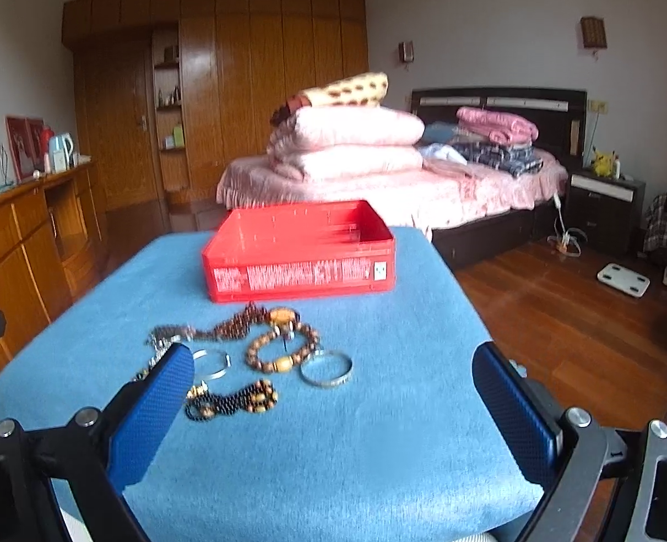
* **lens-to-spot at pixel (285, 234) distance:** 0.6 meters
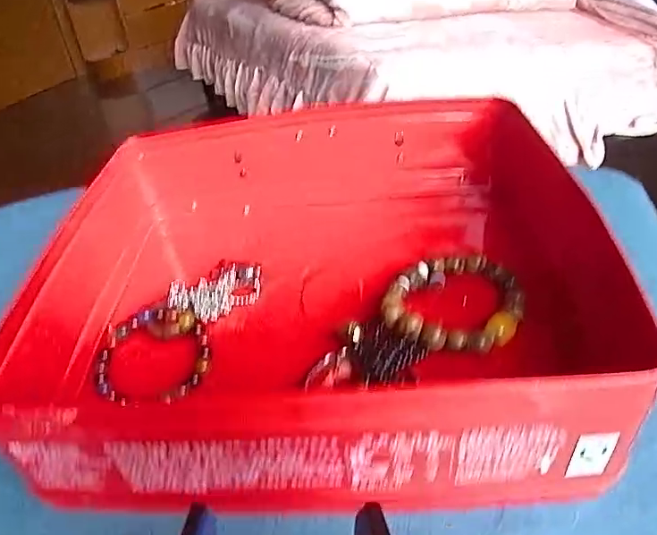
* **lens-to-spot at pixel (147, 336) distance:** 0.3 meters
